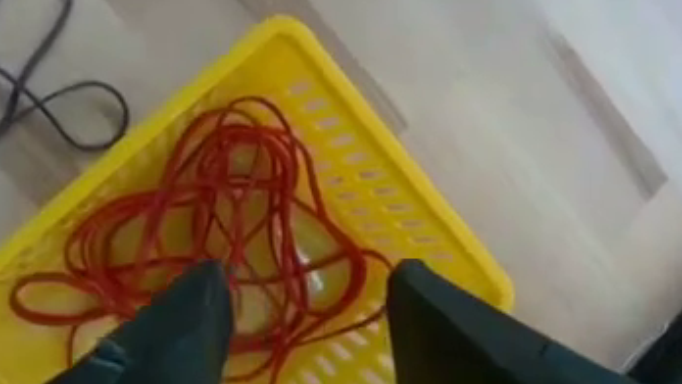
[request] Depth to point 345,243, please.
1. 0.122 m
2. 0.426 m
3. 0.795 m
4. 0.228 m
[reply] 4
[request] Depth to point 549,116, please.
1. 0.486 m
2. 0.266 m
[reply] 2
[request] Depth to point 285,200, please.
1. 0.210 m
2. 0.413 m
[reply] 1
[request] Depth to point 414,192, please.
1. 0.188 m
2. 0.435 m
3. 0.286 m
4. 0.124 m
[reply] 1
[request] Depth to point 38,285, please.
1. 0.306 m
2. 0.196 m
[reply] 2
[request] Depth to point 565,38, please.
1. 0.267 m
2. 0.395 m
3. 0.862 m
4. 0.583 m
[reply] 1
